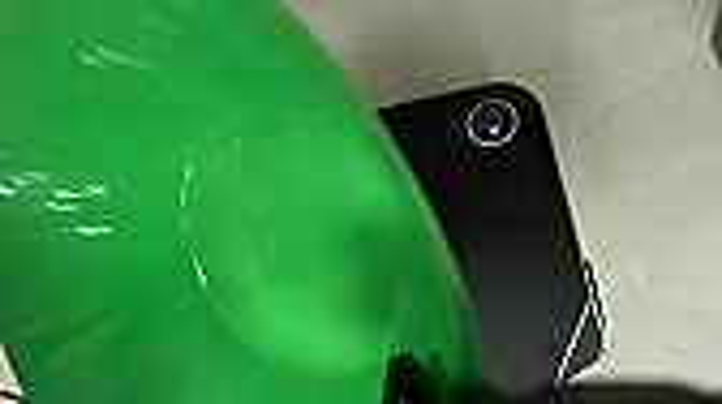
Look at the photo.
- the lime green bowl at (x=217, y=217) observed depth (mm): 179
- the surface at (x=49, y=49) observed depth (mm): 141
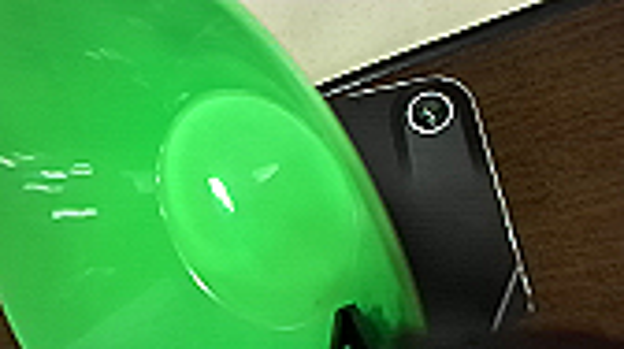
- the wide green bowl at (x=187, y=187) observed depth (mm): 177
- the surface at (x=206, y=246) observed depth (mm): 179
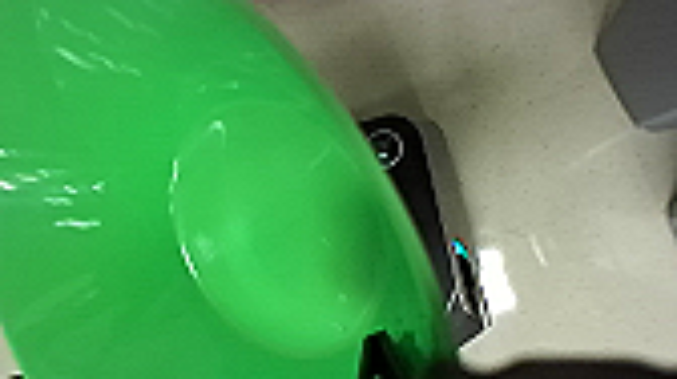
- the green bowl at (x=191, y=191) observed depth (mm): 189
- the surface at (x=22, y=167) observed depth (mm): 175
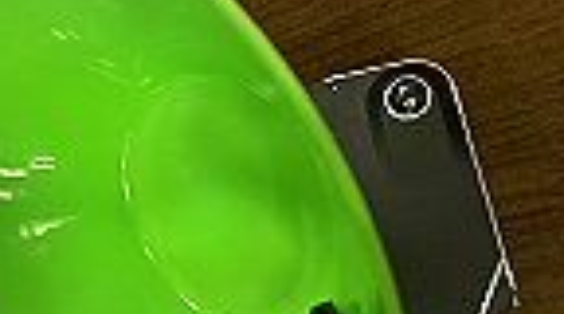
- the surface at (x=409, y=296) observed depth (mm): 386
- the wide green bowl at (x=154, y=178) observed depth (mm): 176
